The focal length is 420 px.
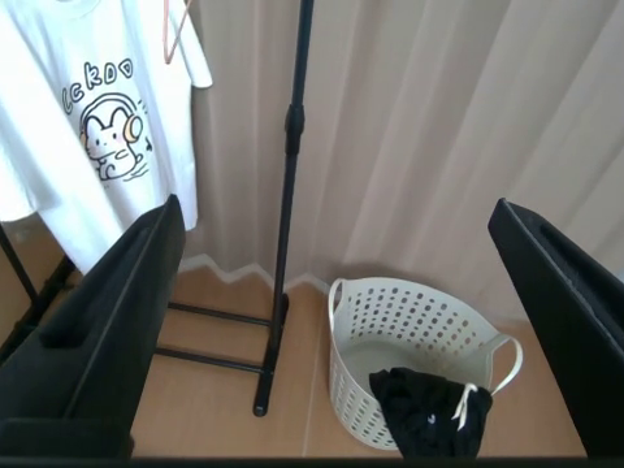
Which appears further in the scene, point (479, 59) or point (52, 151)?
point (479, 59)

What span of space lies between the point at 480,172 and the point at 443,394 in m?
0.54

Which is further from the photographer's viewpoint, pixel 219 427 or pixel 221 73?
pixel 219 427

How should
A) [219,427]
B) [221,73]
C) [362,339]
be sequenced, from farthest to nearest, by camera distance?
[362,339] → [219,427] → [221,73]

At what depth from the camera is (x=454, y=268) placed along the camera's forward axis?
1.34 meters

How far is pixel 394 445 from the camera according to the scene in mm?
1073

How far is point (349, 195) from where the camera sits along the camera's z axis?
1.18 metres

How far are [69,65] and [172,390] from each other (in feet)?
2.85

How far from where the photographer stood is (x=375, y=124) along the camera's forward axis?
3.270 ft

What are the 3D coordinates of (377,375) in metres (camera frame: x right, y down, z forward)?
(0.147, 0.314, 0.941)

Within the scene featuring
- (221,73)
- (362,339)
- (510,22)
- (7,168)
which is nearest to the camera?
(7,168)

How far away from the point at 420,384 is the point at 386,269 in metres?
0.51

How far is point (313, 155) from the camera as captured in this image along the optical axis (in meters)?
1.11

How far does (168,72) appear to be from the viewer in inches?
32.58

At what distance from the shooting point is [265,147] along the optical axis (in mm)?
1109

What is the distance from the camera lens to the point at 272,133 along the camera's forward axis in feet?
3.50

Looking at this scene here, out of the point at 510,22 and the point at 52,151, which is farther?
the point at 510,22

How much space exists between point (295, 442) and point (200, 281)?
2.019ft

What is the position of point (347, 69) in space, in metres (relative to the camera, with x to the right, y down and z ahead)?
(0.081, -0.369, 0.949)

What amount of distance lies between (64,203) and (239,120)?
18.64 inches

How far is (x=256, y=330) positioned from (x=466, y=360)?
24.60 inches

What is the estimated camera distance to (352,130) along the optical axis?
1041 millimetres

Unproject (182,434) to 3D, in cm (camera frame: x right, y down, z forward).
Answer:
(-33.5, 52.2, 108.9)
